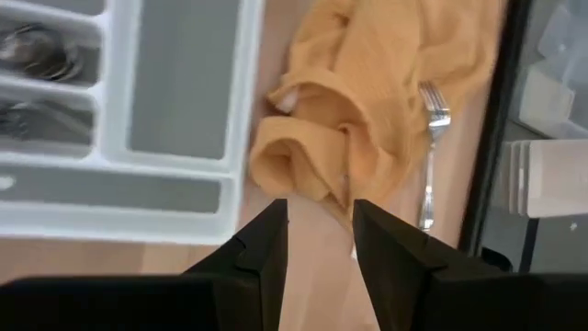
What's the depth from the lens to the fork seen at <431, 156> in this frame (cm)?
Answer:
38.0
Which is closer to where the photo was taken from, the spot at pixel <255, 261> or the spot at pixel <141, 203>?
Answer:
spot at pixel <255, 261>
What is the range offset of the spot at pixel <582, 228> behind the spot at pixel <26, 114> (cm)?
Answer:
155.3
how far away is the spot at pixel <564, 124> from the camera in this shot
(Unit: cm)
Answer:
153.1
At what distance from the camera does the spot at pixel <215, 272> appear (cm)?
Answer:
5.8
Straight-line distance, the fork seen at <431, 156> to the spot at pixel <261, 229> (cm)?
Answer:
35.4
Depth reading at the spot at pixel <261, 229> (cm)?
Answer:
8.0
